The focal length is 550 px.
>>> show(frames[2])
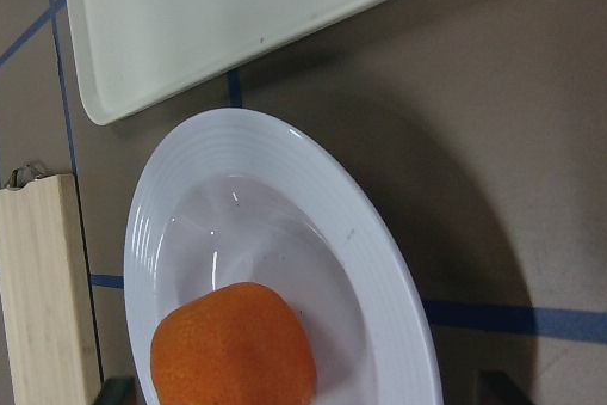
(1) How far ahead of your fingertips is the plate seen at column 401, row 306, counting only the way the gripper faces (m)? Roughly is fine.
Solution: ~0.03 metres
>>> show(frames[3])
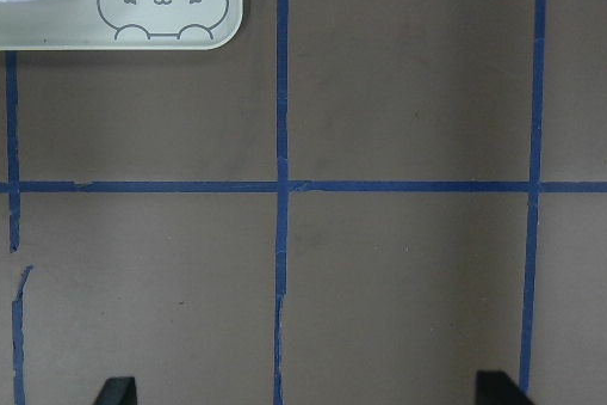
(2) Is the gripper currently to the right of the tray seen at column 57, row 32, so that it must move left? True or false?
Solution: true
